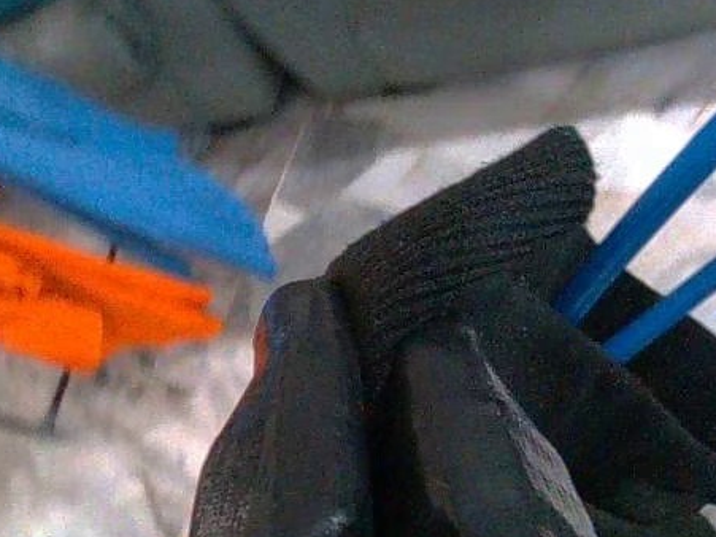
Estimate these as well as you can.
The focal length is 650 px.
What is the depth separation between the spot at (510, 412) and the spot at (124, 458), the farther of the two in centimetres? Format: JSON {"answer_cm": 99.5}
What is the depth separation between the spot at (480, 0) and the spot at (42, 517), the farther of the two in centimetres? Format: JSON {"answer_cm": 19.6}
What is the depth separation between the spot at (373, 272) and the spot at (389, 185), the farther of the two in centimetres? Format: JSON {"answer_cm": 101.6}
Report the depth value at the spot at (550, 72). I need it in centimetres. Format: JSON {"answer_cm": 105.5}
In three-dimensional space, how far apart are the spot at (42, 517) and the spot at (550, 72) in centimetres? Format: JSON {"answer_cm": 113.7}
